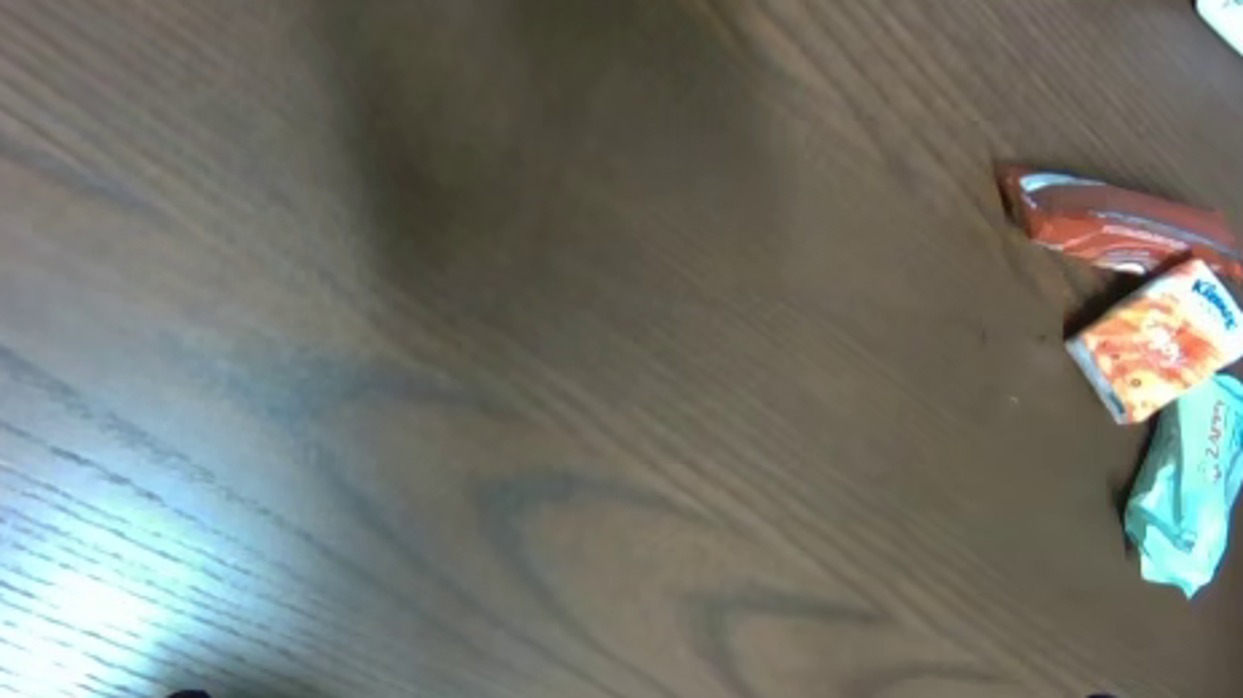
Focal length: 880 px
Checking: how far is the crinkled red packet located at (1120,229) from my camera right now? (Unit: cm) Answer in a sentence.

From the viewpoint of this photo, the crinkled red packet located at (1120,229) is 41.6 cm away.

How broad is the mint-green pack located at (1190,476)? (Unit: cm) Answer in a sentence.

The width of the mint-green pack located at (1190,476) is 5.1 cm.

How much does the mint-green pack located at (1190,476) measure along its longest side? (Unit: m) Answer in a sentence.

In the real world, the longest dimension of the mint-green pack located at (1190,476) is about 0.112 m.

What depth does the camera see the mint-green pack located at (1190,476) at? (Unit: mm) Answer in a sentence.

The distance from the camera to the mint-green pack located at (1190,476) is 442 mm.

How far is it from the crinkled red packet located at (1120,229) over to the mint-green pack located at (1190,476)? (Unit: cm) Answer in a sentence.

The segment joining the crinkled red packet located at (1120,229) and the mint-green pack located at (1190,476) has a length of 13.3 cm.

